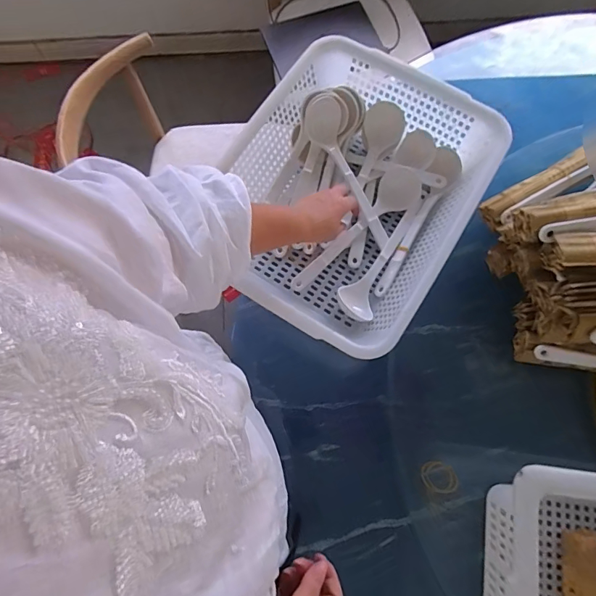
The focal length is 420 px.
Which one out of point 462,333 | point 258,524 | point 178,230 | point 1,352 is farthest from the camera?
point 462,333

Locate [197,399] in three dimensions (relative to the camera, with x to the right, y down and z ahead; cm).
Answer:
(-6.0, 6.1, 24.8)

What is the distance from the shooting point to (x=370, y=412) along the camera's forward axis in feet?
2.072

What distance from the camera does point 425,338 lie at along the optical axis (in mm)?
659

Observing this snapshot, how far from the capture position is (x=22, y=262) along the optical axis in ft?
0.642

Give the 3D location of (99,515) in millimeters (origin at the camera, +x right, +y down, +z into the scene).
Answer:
(-87, 95, 182)

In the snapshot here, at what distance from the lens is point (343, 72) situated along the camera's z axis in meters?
0.692

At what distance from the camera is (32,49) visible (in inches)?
73.33

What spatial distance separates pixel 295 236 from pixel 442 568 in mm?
498

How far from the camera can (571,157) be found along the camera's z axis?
0.668 metres

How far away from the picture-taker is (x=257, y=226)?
0.476 m

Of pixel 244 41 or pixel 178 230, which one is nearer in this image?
pixel 178 230

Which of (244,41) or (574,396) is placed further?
(244,41)

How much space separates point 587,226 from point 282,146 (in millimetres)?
459

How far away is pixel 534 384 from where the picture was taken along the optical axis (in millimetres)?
630

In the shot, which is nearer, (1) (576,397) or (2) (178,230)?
(2) (178,230)

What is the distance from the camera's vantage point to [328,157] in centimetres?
70.4

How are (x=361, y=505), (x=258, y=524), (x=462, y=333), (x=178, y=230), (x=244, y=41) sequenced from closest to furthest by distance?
(x=258, y=524)
(x=178, y=230)
(x=361, y=505)
(x=462, y=333)
(x=244, y=41)

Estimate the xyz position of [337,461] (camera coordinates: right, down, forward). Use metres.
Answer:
(0.058, 0.242, 0.615)

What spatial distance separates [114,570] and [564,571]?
0.589 m

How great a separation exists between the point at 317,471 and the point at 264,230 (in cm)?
36.2

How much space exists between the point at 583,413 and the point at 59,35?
2.301 m

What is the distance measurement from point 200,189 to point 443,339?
1.450 ft
